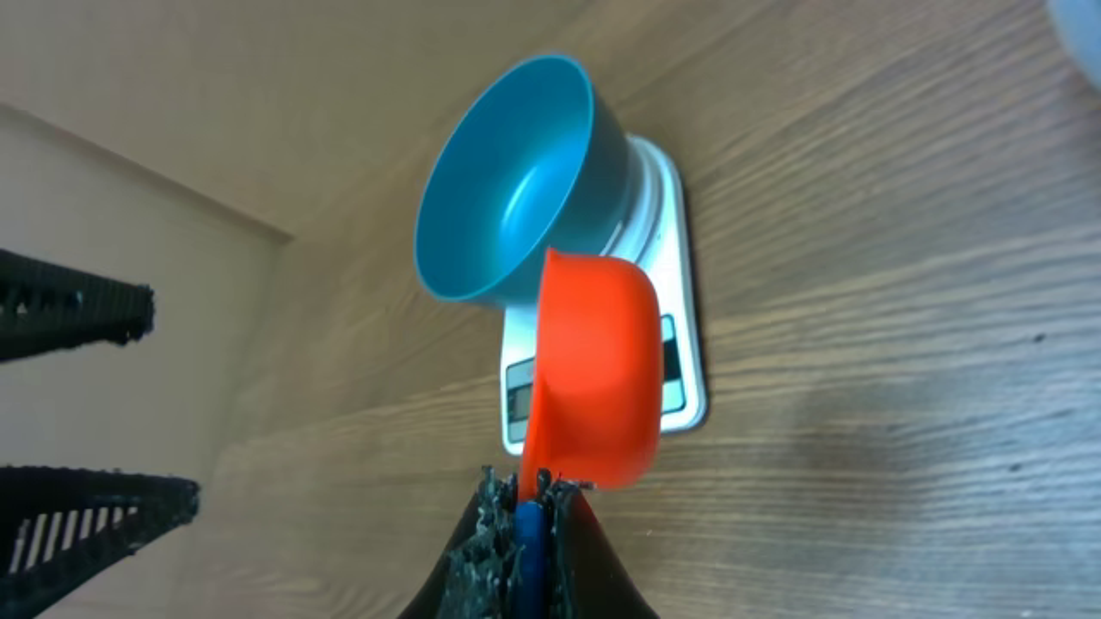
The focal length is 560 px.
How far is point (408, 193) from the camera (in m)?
0.706
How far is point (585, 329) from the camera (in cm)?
12.6
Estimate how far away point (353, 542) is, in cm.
51.5
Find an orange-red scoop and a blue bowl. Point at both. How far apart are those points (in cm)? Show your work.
Orange-red scoop: at (594, 423), depth ≈ 12.3 cm
Blue bowl: at (525, 191), depth ≈ 42.3 cm
Gap across the image ≈ 11.6 cm
Depth gap = 42.3 − 12.3 = 30.0 cm
Total distance = √(gap across the image² + depth gap²) = √(11.6² + 30.0²) = 32.2 cm
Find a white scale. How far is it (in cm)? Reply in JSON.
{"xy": [647, 241], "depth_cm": 34.5}
